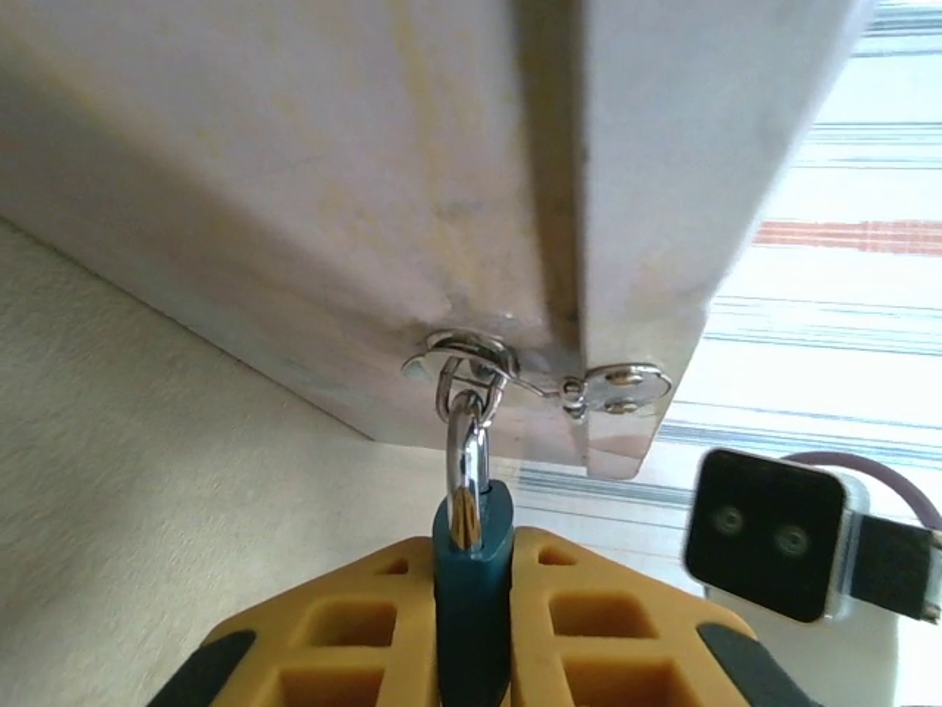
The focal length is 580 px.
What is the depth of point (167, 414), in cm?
10.1
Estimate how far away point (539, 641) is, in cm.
6.1
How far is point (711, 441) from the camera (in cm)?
62.7
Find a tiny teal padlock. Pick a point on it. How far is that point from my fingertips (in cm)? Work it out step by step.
Where the fingertips would meet: pixel (469, 559), depth ≈ 9.4 cm
Tiny teal padlock: pixel (473, 529), depth ≈ 7.3 cm
Forward = object depth - fingertip depth = 7.3 - 9.4 = -2.1 cm
Right of the fingertips ≈ 0.0 cm
Down from the fingertips ≈ -1.1 cm
Total distance = √(forward² + right² + down²) = √((-2.1)² + 0.0² + (-1.1)²) = 2.4 cm
